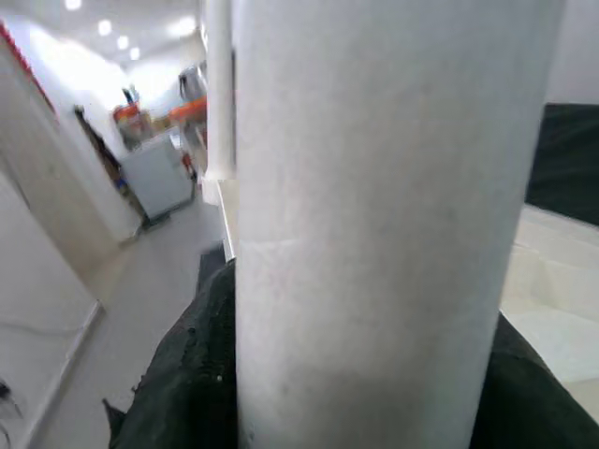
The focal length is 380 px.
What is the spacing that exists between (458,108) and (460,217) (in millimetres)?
14

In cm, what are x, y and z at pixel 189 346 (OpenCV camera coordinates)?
(-1.9, 2.0, 6.3)

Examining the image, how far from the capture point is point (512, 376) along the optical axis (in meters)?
0.061

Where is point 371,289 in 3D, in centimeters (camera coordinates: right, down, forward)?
(0.9, 0.9, 5.2)

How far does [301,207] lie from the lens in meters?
0.054

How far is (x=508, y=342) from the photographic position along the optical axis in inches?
2.61

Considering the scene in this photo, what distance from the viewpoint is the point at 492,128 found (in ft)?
0.163

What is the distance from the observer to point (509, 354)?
0.209 feet

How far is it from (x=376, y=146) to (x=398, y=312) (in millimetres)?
23

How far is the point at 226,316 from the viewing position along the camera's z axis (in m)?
0.069

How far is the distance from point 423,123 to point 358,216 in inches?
0.58

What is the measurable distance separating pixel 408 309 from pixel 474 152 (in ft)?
0.075

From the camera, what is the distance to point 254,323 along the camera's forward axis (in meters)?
0.057

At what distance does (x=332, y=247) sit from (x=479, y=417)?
39mm

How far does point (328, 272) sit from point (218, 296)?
29mm

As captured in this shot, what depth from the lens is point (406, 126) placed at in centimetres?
4.9

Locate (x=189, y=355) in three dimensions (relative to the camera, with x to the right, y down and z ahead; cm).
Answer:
(-1.8, 2.1, 6.1)

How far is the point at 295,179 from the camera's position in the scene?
5.4 centimetres
